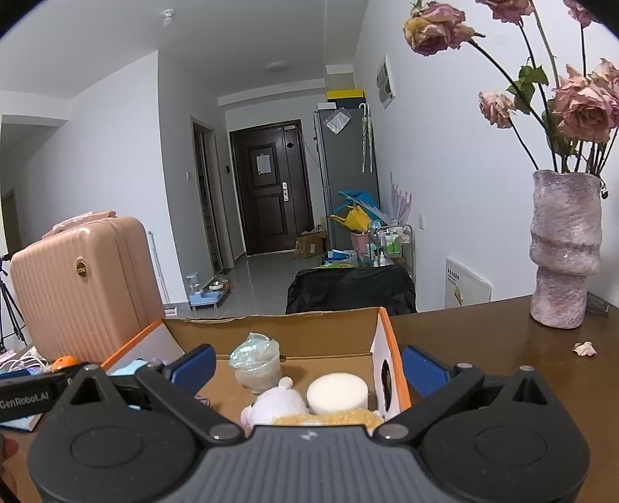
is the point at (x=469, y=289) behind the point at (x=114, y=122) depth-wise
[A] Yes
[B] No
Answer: B
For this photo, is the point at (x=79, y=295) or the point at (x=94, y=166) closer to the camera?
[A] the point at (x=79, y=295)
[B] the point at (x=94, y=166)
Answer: A
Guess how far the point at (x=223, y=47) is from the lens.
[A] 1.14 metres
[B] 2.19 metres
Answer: B
